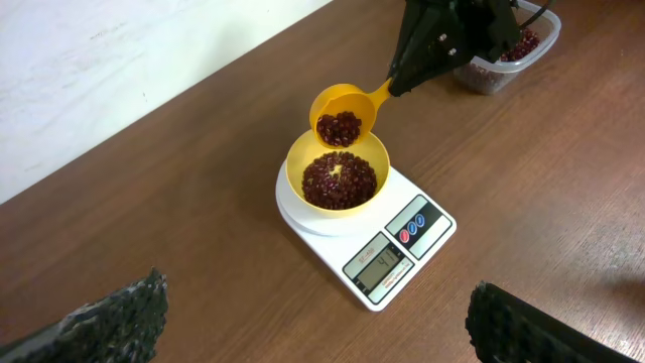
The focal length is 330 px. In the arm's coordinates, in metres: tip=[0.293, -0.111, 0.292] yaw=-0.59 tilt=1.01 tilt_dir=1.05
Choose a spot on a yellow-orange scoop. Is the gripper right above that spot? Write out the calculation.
Yellow-orange scoop: at (344, 97)
Where the gripper would land: (349, 358)
Gap right in the picture ≈ 0.007 m
Gap up in the picture ≈ 0.200 m
Picture right, in the arm's axes = (cos(yaw), sin(yaw)) = (cos(-0.59), sin(-0.59)) = (0.831, -0.556)
Picture up, in the arm's axes = (-sin(yaw), cos(yaw)) = (0.556, 0.831)
Move = gap right × picture right + gap up × picture up = 0.007 × (0.831, -0.556) + 0.200 × (0.556, 0.831) = (0.117, 0.162) m
Target = tip + move = (0.293, -0.111) + (0.117, 0.162) = (0.410, 0.051) m
Distance to move = √(0.117² + 0.162²) = 0.200 m
Lined up (within 0.02 m)? 0.200 ≥ 0.02, so no
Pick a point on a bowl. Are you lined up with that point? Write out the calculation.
Bowl: at (307, 149)
Where the gripper would land: (349, 358)
Gap right in the picture ≈ -0.043 m
Gap up in the picture ≈ 0.230 m
Picture right, in the arm's axes = (cos(yaw), sin(yaw)) = (cos(-0.59), sin(-0.59)) = (0.831, -0.556)
Picture up, in the arm's axes = (-sin(yaw), cos(yaw)) = (0.556, 0.831)
Move = gap right × picture right + gap up × picture up = -0.043 × (0.831, -0.556) + 0.230 × (0.556, 0.831) = (0.092, 0.215) m
Target = tip + move = (0.293, -0.111) + (0.092, 0.215) = (0.385, 0.104) m
Distance to move = √(0.092² + 0.215²) = 0.234 m
Lined up (within 0.02 m)? 0.234 ≥ 0.02, so no
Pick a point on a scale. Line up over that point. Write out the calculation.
Scale: at (377, 245)
Where the gripper would land: (349, 358)
Gap right in the picture ≈ 0.037 m
Gap up in the picture ≈ 0.119 m
Picture right, in the arm's axes = (cos(yaw), sin(yaw)) = (cos(-0.59), sin(-0.59)) = (0.831, -0.556)
Picture up, in the arm's axes = (-sin(yaw), cos(yaw)) = (0.556, 0.831)
Move = gap right × picture right + gap up × picture up = 0.037 × (0.831, -0.556) + 0.119 × (0.556, 0.831) = (0.097, 0.078) m
Target = tip + move = (0.293, -0.111) + (0.097, 0.078) = (0.390, -0.033) m
Distance to move = √(0.097² + 0.078²) = 0.124 m
Lined up before moving (within 0.02 m)? 0.124 ≥ 0.02, so no
